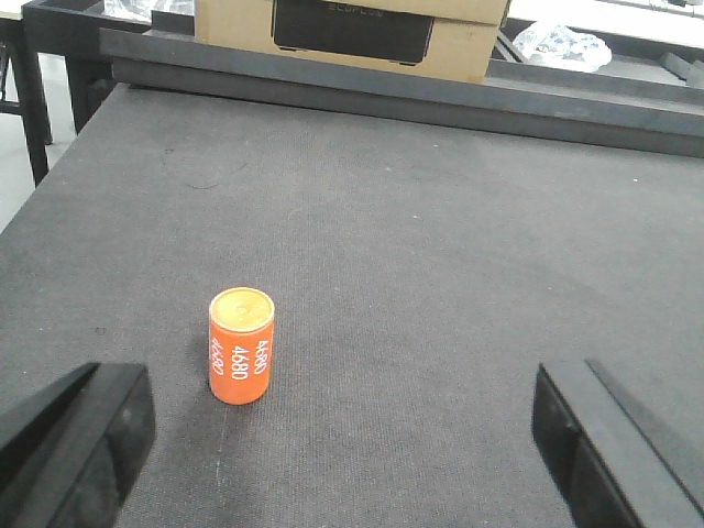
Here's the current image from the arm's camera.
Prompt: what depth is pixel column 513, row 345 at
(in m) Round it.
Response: 0.51 meters.

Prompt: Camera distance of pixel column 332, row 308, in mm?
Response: 512 millimeters, roughly.

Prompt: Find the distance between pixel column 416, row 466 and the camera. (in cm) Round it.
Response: Around 39 centimeters.

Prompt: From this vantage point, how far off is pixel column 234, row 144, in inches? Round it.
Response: Approximately 29 inches.

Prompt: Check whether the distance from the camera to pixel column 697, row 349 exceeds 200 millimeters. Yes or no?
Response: Yes

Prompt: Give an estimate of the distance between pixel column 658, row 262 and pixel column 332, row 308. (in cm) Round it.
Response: Approximately 42 centimeters.

